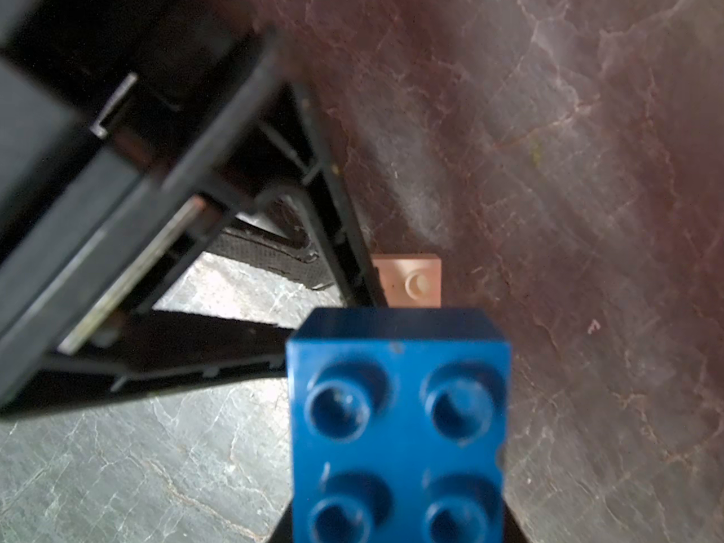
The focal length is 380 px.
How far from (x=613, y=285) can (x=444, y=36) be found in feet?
0.358

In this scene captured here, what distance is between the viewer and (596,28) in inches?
5.18

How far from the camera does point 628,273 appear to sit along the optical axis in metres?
0.141

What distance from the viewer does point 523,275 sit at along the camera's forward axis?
145mm

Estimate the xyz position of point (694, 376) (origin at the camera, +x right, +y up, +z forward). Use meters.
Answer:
(0.134, -0.040, 0.144)

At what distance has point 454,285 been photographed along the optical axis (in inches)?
5.82

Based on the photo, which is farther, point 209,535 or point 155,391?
point 209,535

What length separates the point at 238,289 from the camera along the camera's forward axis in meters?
0.155

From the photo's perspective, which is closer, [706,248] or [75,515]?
[706,248]

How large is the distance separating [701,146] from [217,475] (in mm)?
228

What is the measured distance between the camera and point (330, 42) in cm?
14.0

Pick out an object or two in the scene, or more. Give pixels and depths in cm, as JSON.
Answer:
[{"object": "white brick", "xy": [409, 281], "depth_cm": 12.8}, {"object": "square blue brick", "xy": [397, 436], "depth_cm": 5.4}]

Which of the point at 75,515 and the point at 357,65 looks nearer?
the point at 357,65

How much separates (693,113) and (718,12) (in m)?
0.033

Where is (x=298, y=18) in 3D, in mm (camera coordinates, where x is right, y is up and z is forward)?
(-23, 86, 140)

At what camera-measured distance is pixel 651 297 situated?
142 mm

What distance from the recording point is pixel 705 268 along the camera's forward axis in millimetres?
139

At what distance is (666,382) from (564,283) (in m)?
0.058
